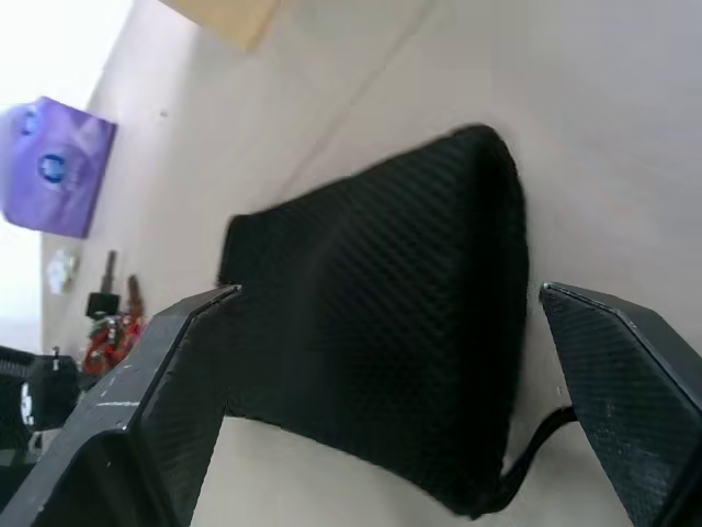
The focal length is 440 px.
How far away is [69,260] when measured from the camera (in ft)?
1.550

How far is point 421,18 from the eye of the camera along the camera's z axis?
0.170 meters

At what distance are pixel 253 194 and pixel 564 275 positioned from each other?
6.26 inches

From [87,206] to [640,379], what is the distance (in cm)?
48.3

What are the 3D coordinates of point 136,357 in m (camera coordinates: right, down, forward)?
(-0.033, 0.014, 0.066)

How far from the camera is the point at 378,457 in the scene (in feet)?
0.376

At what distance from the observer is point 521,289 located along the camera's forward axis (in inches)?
4.48

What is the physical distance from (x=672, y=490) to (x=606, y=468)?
0.65 inches

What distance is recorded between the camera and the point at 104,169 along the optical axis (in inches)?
17.19

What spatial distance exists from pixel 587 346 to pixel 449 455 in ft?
0.131

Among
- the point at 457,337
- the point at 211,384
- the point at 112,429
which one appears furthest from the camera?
the point at 457,337

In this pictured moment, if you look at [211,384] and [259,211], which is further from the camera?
[259,211]

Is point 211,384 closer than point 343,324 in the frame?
Yes

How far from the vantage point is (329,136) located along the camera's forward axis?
0.655 ft

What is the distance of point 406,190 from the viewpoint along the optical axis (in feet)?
0.411

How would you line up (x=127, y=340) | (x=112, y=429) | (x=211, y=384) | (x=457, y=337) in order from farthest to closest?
(x=127, y=340) → (x=457, y=337) → (x=211, y=384) → (x=112, y=429)

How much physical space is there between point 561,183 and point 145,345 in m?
0.104

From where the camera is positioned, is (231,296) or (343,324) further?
(343,324)

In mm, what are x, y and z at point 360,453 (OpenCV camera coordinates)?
(2, 52, 120)

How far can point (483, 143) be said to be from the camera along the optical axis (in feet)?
0.381

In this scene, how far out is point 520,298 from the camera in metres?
0.114

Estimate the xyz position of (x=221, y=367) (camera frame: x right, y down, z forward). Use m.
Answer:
(-0.026, 0.020, 0.085)

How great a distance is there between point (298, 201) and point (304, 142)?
3.7 cm
